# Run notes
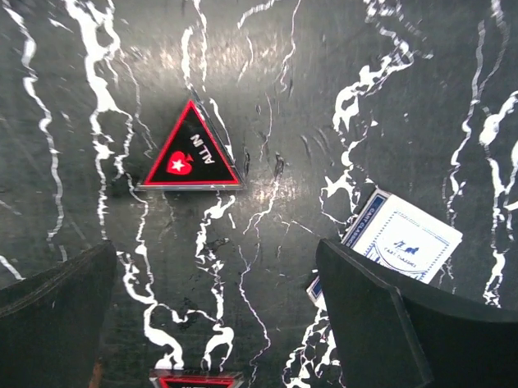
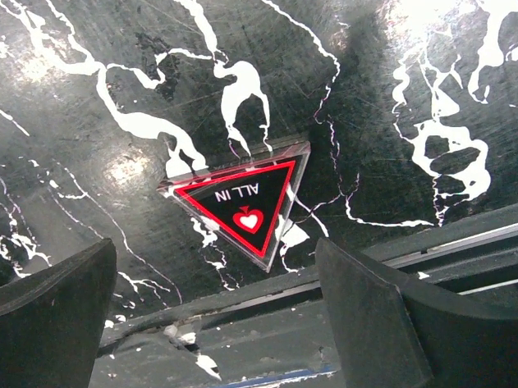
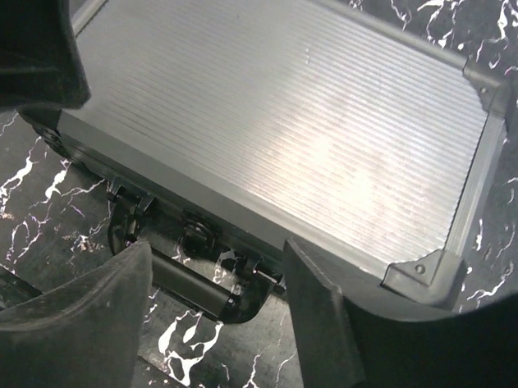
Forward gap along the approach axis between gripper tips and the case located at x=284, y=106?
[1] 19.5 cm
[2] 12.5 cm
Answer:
2
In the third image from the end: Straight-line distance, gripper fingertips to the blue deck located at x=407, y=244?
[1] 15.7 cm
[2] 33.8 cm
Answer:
1
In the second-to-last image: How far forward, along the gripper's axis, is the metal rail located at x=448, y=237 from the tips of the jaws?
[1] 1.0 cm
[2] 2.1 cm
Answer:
1
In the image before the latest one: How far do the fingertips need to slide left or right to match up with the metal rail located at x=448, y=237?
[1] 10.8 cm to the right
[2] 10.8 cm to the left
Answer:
1
